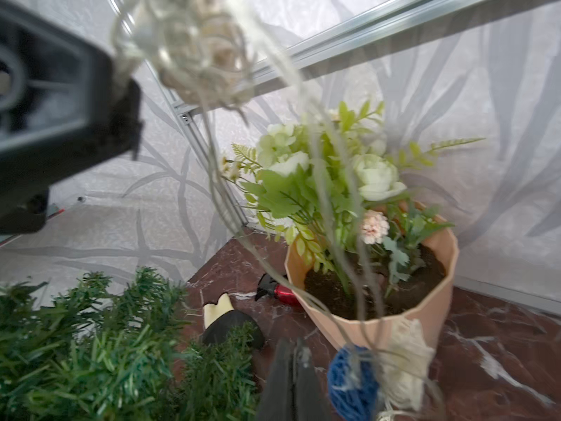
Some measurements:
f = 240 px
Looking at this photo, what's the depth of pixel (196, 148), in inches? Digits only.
28.7
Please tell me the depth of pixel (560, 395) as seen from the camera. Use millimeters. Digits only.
252
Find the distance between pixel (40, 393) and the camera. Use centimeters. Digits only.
13.4
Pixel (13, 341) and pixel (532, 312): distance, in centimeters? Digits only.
54.5
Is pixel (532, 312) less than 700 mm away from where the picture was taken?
yep
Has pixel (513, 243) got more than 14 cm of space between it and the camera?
yep
